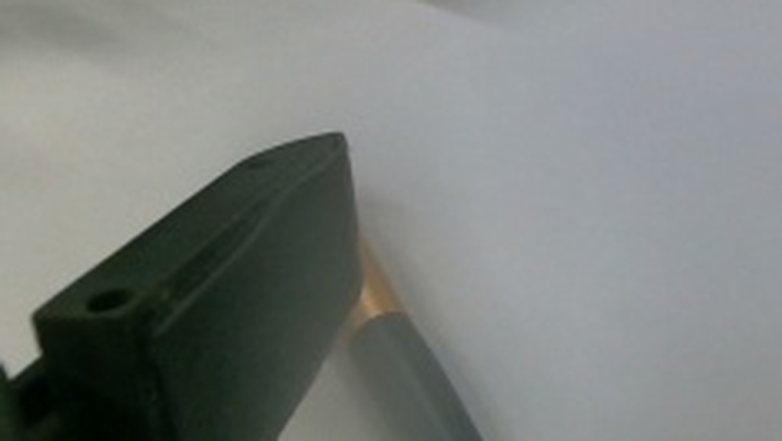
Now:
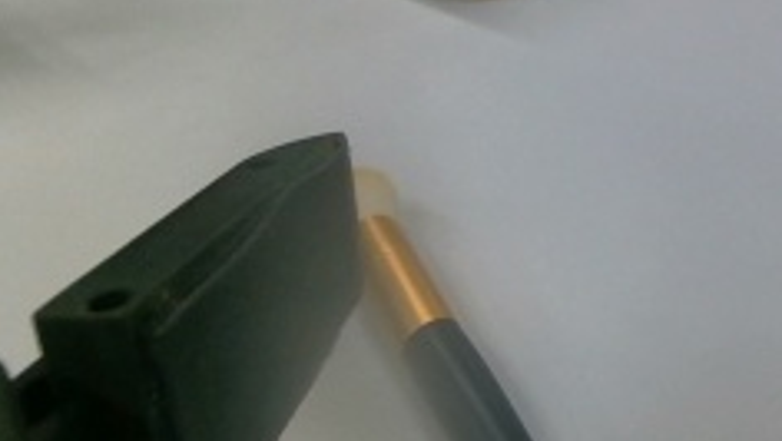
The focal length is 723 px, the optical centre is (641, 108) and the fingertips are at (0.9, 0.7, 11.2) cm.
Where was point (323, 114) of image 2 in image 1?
[291, 105]
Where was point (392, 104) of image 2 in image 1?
[358, 93]
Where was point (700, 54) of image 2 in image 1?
[678, 38]
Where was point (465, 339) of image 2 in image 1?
[416, 333]
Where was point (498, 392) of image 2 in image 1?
[448, 388]
